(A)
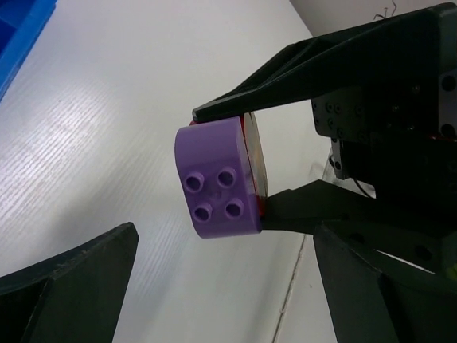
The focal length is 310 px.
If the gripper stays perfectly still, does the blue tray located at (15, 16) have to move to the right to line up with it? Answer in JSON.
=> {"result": true}
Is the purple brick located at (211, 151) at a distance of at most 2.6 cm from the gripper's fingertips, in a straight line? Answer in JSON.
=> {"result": false}
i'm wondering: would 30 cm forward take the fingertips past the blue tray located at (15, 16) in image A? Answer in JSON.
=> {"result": true}
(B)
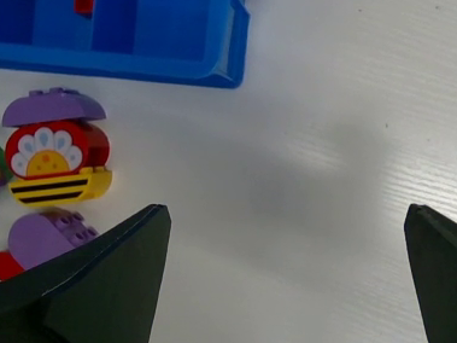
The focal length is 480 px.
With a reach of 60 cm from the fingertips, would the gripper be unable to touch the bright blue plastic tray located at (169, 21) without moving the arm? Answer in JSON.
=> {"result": false}
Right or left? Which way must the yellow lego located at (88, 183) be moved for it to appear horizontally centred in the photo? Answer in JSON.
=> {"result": "right"}
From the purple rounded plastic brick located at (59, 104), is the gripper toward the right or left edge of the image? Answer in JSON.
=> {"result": "right"}
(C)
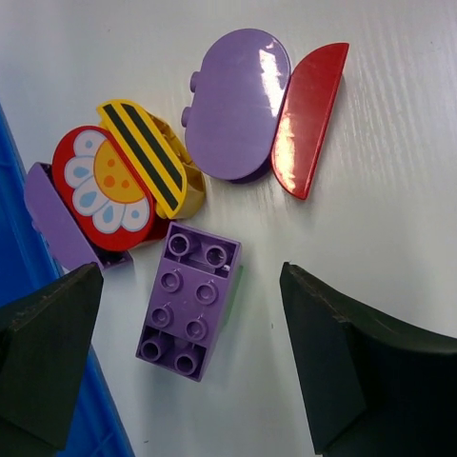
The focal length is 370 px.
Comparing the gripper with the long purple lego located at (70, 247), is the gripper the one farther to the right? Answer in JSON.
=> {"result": true}
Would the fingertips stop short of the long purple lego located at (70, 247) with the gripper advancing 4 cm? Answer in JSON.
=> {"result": false}
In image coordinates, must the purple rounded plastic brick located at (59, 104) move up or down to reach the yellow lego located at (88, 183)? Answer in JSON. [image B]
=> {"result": "down"}
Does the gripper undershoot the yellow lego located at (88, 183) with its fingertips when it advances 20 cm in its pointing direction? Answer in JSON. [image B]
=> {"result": false}
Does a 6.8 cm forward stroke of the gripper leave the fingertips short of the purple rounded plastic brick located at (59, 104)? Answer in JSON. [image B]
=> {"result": true}
